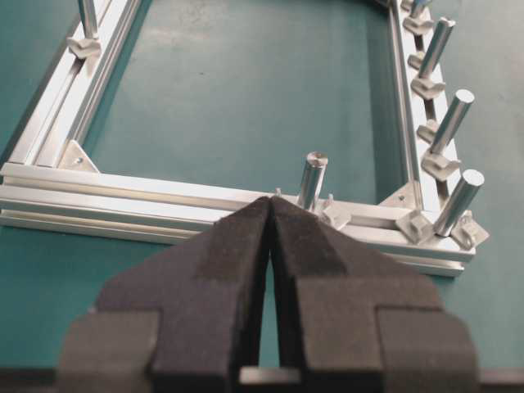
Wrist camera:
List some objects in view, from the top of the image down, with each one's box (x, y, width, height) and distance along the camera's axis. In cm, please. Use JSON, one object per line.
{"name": "silver metal rod", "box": [78, 0, 20, 39], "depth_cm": 41.7}
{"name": "metal corner bracket", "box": [0, 0, 486, 276], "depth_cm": 33.8}
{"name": "silver metal rod", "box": [418, 17, 38, 62], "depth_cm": 38.8}
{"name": "silver metal rod", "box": [430, 89, 45, 65], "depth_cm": 34.1}
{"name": "silver metal rod", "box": [297, 151, 31, 59], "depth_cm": 30.6}
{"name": "silver metal rod", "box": [434, 169, 50, 68], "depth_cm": 29.8}

